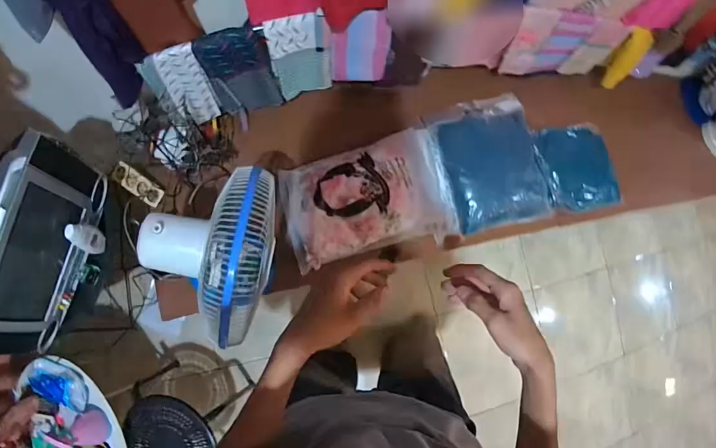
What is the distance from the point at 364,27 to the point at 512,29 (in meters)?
0.390

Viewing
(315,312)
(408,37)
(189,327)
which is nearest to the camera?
(315,312)

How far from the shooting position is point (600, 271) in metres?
1.426

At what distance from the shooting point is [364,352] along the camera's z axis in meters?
1.736

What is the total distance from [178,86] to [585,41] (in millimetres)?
1119

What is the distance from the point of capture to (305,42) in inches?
32.97

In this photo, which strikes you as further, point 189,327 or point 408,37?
point 189,327

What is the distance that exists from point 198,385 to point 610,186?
1587 millimetres

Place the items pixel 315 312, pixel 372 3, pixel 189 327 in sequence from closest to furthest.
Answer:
pixel 315 312 < pixel 372 3 < pixel 189 327

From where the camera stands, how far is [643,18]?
2.641 ft

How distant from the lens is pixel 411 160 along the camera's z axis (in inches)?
40.02

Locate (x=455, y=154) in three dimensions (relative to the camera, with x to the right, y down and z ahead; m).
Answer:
(0.254, -0.189, 1.022)

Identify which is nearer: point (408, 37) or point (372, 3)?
point (372, 3)

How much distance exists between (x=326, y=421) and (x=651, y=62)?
1461mm

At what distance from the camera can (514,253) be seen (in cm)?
141.8

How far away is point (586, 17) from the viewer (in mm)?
860

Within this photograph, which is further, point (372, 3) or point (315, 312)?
point (372, 3)

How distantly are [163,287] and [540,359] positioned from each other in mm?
970

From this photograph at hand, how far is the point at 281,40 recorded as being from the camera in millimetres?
810

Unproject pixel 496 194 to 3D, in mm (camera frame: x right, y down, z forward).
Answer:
(359, -83, 994)

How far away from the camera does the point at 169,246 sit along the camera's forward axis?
63.5 cm

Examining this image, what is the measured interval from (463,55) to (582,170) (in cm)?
49.9

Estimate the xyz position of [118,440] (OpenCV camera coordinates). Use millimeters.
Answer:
(-619, 494, 739)
